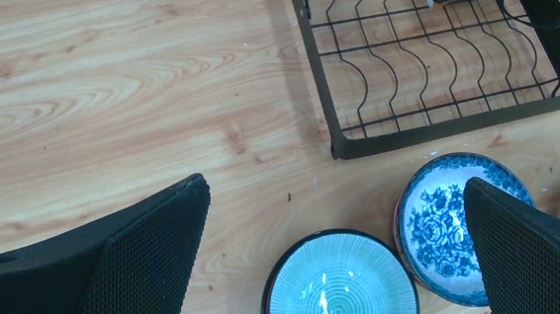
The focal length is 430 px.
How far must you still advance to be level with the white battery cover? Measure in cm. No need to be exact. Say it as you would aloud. Not found
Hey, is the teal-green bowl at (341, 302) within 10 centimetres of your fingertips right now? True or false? False
